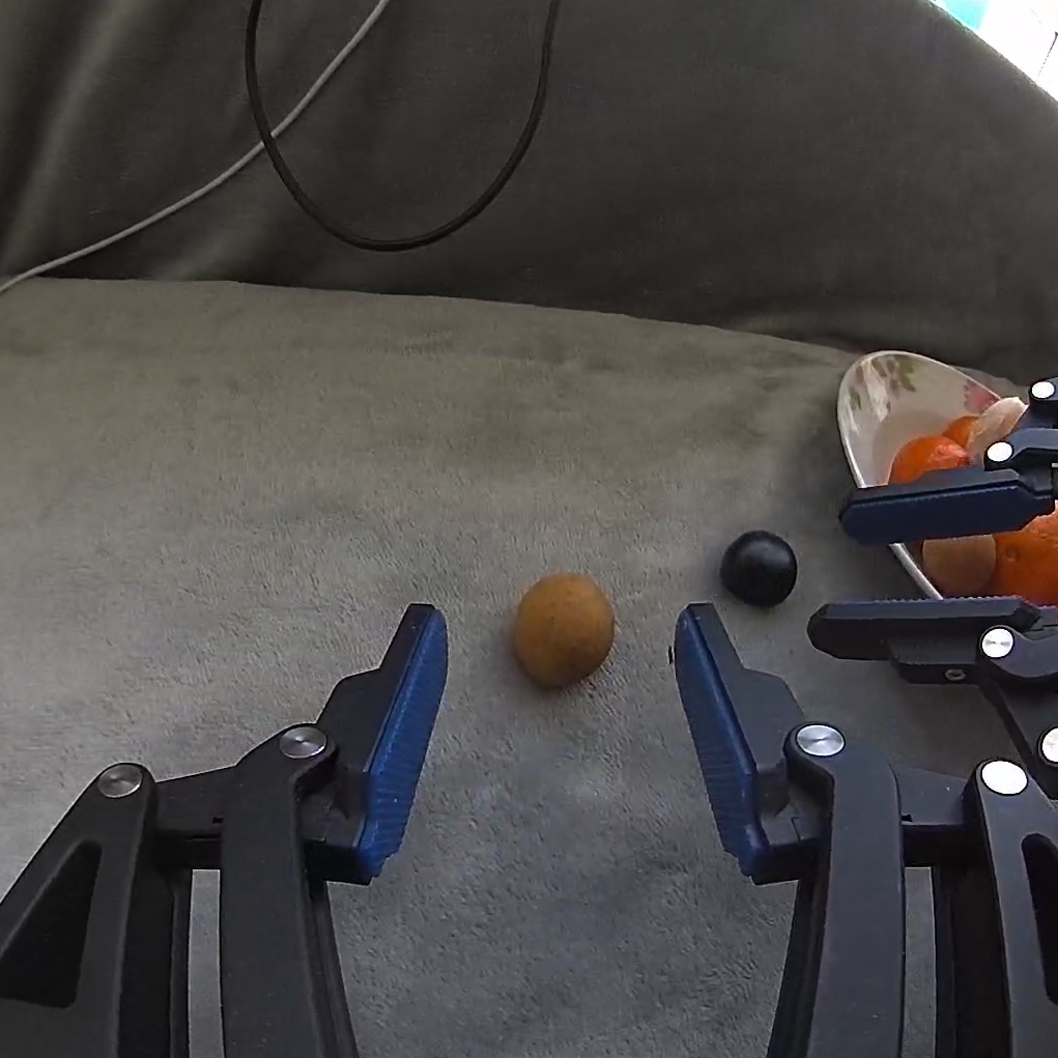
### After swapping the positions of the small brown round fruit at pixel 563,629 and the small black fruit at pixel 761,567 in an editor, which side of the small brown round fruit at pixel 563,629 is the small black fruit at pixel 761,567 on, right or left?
Left.

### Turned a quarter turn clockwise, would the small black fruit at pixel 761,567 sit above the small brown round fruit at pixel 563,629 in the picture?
No.

